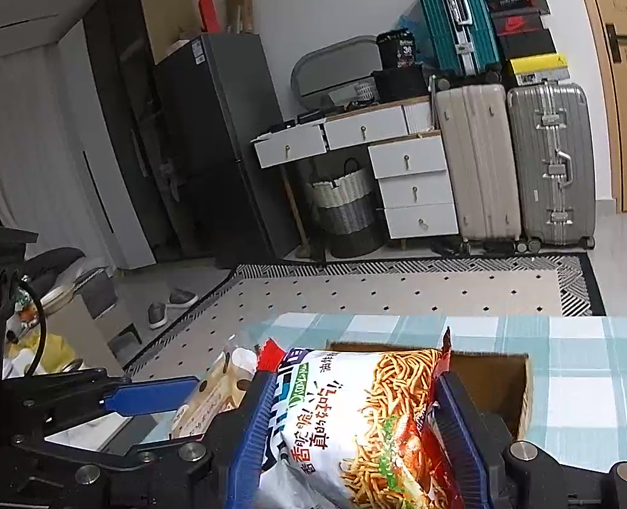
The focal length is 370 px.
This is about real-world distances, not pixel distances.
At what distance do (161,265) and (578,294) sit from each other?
9.440 feet

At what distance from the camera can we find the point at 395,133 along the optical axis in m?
1.59

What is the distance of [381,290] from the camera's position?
5.180ft

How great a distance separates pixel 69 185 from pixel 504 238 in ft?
10.82

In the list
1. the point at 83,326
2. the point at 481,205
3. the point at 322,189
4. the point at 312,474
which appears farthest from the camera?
the point at 322,189

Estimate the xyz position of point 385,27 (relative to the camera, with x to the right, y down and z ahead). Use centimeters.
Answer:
(34.6, -123.8, 171.7)

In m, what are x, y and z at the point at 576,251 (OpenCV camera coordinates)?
(1.141, -0.037, 1.337)

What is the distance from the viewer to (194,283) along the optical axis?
2.34 metres

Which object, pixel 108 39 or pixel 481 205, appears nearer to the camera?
pixel 481 205

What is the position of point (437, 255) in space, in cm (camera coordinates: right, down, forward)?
(59.4, -0.1, 172.4)

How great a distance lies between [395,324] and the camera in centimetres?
51.0

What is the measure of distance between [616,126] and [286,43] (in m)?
1.93

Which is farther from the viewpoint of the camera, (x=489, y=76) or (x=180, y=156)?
(x=180, y=156)

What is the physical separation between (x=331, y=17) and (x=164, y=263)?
2.21 metres

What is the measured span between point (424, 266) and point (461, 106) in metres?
0.75

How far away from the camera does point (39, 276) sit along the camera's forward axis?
1.48m

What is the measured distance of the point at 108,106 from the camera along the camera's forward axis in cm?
230.6

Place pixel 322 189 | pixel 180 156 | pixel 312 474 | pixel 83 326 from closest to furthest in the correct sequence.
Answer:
pixel 312 474 < pixel 83 326 < pixel 322 189 < pixel 180 156

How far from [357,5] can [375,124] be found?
31.80 inches

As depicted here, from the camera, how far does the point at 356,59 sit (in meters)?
1.82

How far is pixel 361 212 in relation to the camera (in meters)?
1.90

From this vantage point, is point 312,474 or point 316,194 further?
point 316,194

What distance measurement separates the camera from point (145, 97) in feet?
6.97
